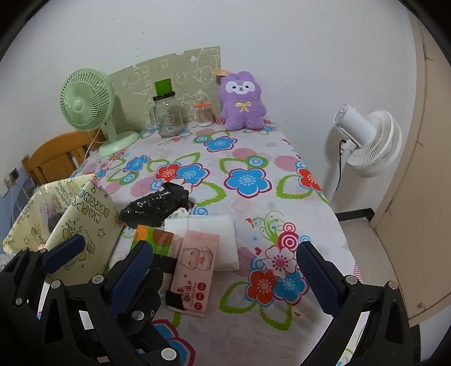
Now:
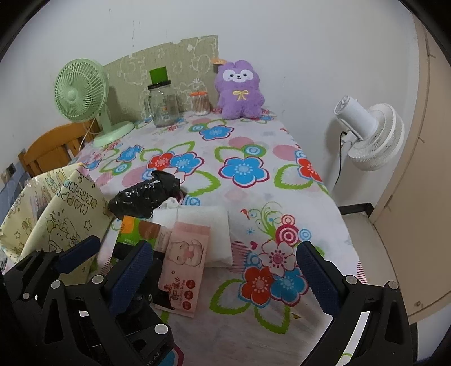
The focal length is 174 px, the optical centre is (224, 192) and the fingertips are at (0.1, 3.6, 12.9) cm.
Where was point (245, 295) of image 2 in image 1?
[251, 296]
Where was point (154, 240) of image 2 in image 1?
[168, 247]
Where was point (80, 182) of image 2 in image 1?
[94, 193]
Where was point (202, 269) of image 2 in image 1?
[212, 272]
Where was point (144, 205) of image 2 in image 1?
[155, 214]
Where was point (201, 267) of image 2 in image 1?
[211, 271]
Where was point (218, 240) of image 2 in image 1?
[225, 246]
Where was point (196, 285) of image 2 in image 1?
[206, 288]
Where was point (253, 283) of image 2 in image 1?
[258, 284]
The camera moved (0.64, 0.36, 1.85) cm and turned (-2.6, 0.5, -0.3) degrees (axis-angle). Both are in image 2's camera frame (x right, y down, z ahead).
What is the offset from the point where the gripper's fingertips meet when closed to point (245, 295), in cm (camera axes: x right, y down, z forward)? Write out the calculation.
Same point in image 1: (251, 296)
Lens distortion: too large to triangulate
Estimated depth ≈ 14.2 cm
Right of the camera ≈ 2.0 cm
Down from the camera ≈ 9.7 cm
Offset = (right, down, depth) - fingertips = (2.0, 9.7, 14.2) - (0.1, 3.6, 12.9) = (1.9, 6.1, 1.3) cm
Between the fingers? no
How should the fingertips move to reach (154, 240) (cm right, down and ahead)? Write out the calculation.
Same point in image 1: (168, 247)
Lens distortion: too large to triangulate
Estimated depth ≈ 15.2 cm
Right of the camera ≈ -6.6 cm
Down from the camera ≈ 4.5 cm
Offset = (right, down, depth) - fingertips = (-6.6, 4.5, 15.2) - (0.1, 3.6, 12.9) = (-6.7, 0.9, 2.3) cm
Between the fingers? no
